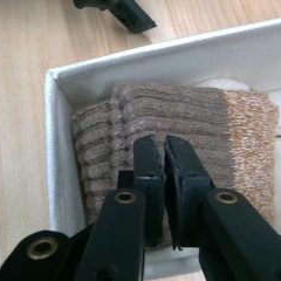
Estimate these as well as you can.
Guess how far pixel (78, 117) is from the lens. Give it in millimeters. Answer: 144
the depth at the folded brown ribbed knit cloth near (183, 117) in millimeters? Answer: 145
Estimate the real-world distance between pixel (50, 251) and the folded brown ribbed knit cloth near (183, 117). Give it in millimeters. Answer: 106
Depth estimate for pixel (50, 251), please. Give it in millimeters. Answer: 55
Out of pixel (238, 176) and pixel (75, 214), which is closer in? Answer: pixel (75, 214)
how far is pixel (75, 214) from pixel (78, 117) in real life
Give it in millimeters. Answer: 56
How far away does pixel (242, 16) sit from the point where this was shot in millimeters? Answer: 256
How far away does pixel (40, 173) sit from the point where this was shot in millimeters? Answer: 209
